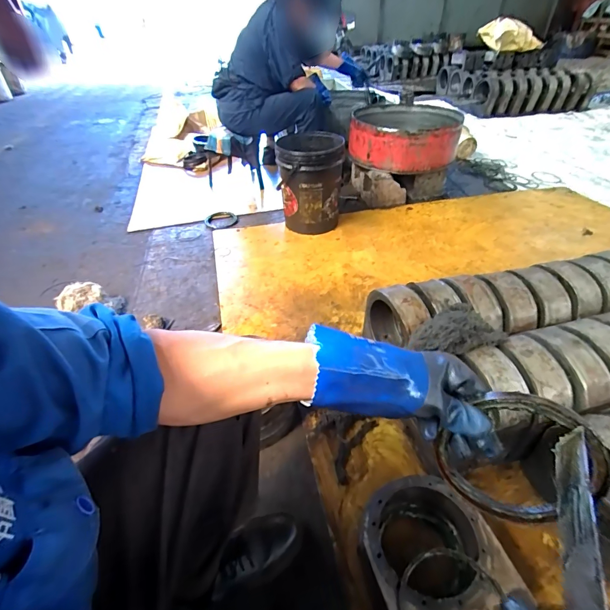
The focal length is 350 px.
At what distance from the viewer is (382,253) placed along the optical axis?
62.80 inches

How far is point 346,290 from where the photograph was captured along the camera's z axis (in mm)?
1396

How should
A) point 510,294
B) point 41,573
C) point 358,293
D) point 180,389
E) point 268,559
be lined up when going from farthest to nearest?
point 358,293 > point 510,294 > point 268,559 > point 180,389 > point 41,573

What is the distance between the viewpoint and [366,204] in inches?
80.09

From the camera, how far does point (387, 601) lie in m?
0.563

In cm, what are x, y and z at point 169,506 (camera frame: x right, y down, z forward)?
(-14.8, 22.0, 38.2)

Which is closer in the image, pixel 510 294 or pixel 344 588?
pixel 344 588

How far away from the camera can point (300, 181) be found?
154.4 centimetres

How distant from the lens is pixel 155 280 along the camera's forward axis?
1503 mm

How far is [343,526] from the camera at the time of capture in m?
0.734

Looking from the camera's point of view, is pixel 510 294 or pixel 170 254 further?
pixel 170 254

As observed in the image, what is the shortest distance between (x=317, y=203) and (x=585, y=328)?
44.09 inches

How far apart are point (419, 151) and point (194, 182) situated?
162.6 centimetres

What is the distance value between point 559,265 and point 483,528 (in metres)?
0.796

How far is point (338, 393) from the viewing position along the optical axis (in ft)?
1.093

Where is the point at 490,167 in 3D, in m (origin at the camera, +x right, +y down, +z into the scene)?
(1.271, -0.947, 2.408)

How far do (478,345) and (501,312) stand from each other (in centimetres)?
21.7

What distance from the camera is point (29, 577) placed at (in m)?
0.222

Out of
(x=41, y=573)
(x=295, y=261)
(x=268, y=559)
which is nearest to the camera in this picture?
(x=41, y=573)

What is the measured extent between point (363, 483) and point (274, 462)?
21.5 centimetres

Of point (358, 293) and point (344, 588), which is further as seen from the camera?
point (358, 293)

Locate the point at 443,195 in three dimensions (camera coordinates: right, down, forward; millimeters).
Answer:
(821, -649, 2079)

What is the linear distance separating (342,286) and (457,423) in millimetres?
1080
